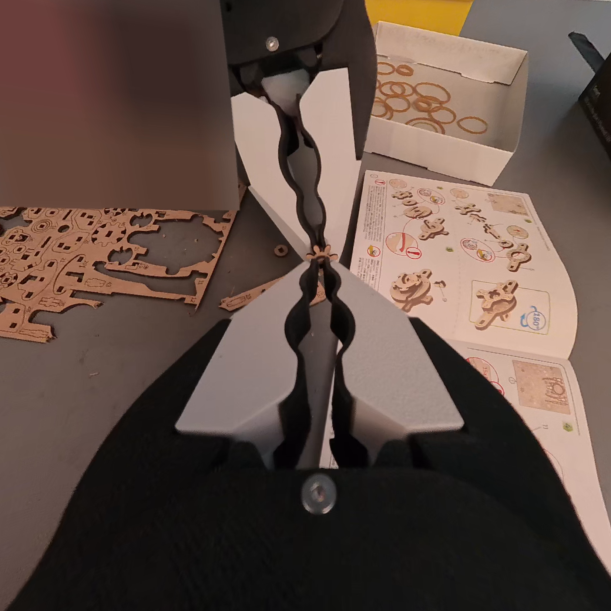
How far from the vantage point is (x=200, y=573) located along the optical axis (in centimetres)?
4.6

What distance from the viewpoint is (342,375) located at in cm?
7.7

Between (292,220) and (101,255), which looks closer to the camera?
(292,220)

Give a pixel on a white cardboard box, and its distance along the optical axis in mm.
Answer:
(441, 157), 239 mm

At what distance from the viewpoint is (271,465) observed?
0.528 ft

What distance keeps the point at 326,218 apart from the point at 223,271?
0.090 metres

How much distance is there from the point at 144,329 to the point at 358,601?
0.616 ft

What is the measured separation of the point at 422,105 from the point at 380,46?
0.113m

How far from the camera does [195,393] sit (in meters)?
0.075

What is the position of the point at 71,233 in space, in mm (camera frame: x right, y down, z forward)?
(-169, -54, 226)

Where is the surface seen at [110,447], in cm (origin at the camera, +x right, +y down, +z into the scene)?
(-3.9, 2.8, 6.6)

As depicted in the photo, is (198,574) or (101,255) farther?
(101,255)

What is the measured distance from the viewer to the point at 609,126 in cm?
25.6

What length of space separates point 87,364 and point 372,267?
0.594 feet

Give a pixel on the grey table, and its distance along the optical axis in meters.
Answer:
(64, 391), 0.179 meters

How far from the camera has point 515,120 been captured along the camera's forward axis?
0.798 ft

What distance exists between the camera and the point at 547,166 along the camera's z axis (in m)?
0.252

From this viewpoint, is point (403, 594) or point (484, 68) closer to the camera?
point (403, 594)

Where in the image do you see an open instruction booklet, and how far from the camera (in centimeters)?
(465,265), 19.0 centimeters

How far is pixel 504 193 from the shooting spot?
23.8 cm
